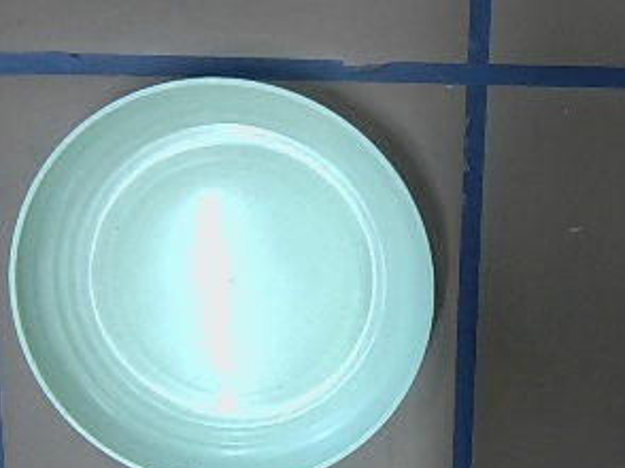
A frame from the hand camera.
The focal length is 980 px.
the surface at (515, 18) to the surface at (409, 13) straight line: 2.0 in
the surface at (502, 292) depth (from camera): 19.0 in
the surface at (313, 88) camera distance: 18.9 in
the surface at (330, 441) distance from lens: 19.4 in
